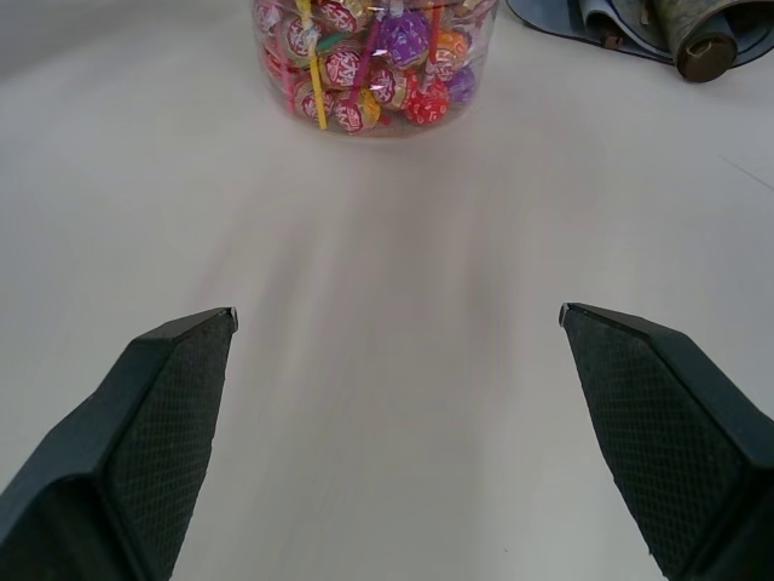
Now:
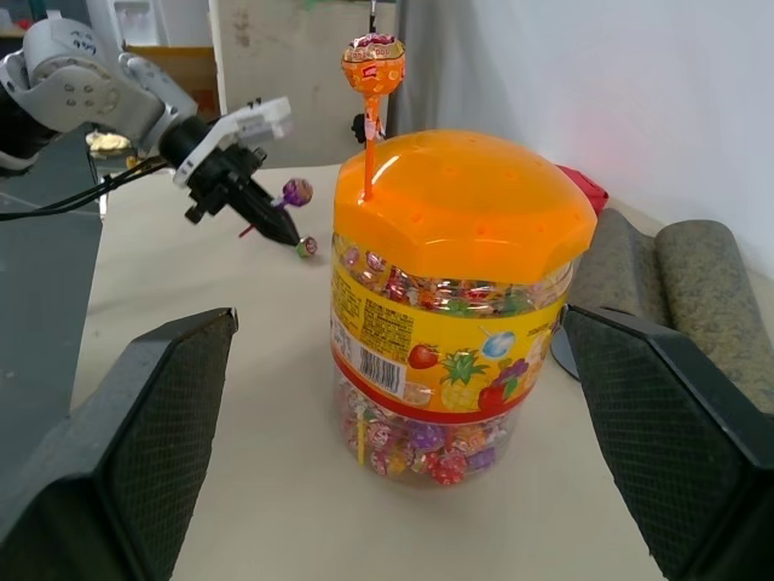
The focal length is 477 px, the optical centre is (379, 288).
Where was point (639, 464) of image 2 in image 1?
on the gripper
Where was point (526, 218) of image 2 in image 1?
out of view
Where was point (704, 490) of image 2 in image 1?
on the gripper
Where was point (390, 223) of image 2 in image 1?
out of view
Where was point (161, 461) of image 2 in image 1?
on the gripper
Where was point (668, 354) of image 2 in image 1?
on the gripper
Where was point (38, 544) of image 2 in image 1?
on the gripper
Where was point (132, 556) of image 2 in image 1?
on the gripper
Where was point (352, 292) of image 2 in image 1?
out of view
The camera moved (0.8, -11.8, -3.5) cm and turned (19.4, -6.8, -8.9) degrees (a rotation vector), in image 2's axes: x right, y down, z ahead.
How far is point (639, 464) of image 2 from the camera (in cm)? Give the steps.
Match in image 1: it moves with the camera, so can't triangulate
Depth by eye ≈ 7.4 cm
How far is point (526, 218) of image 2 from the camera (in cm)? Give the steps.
Match in image 1: out of view, so can't triangulate
Depth by eye ≈ 22.4 cm
